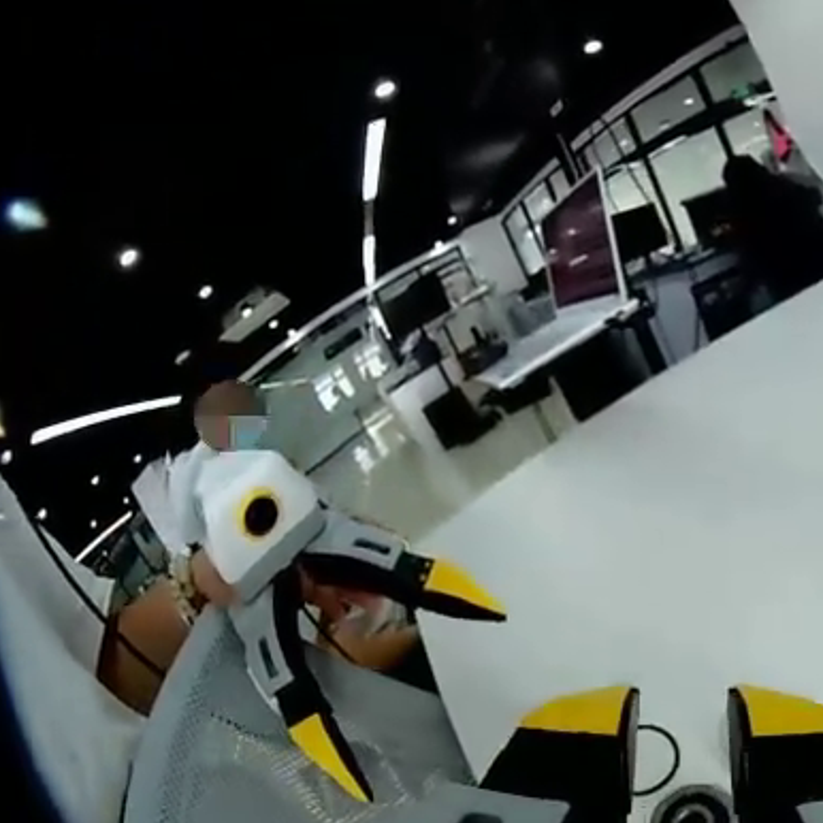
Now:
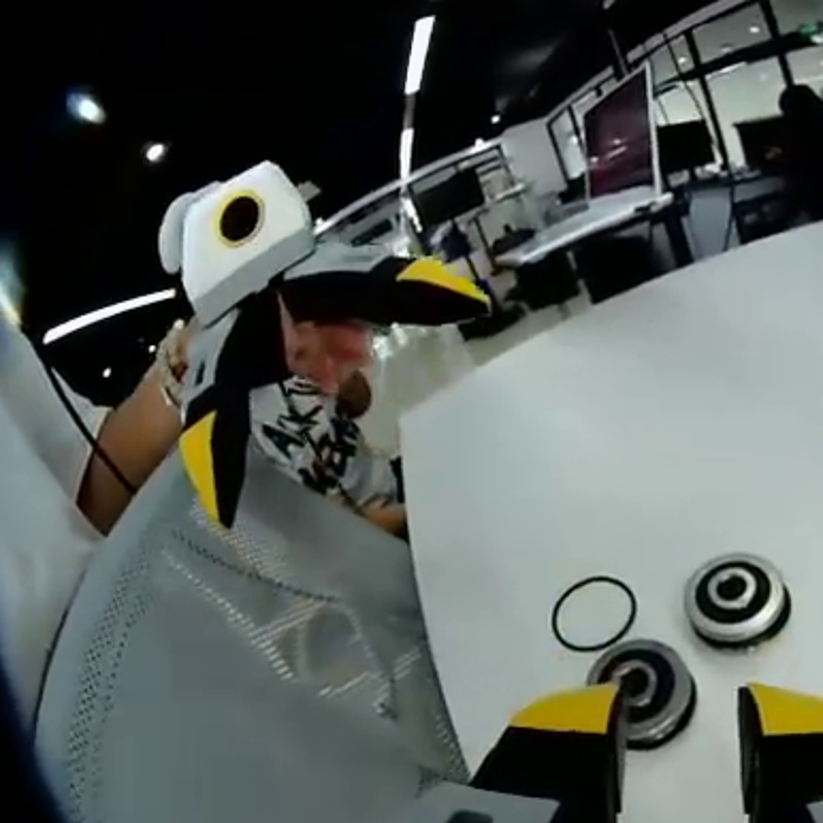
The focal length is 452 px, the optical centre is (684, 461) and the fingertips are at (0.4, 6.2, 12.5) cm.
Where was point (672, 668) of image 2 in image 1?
[726, 808]
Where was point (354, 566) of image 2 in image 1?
[390, 727]
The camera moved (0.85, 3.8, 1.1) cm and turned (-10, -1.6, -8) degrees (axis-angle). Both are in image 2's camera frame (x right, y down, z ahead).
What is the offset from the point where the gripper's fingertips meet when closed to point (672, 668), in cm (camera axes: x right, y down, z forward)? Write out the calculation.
In image 1: (726, 808)
Lens distortion: too large to triangulate
Estimated depth ≈ 15.6 cm
Right of the camera ≈ -0.4 cm
Down from the camera ≈ 7.7 cm
Offset = (right, down, depth) - fingertips = (-0.4, 7.7, 15.6) - (0.4, 6.2, 12.5) = (-0.8, 1.5, 3.1) cm
Between the fingers? no
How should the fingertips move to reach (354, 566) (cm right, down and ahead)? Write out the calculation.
In image 1: (390, 727)
Lens distortion: too large to triangulate
Estimated depth ≈ 23.5 cm
Right of the camera ≈ -21.8 cm
Down from the camera ≈ 6.9 cm
Offset = (right, down, depth) - fingertips = (-21.8, 6.9, 23.5) - (0.4, 6.2, 12.5) = (-22.2, 0.7, 11.0) cm
Between the fingers? no
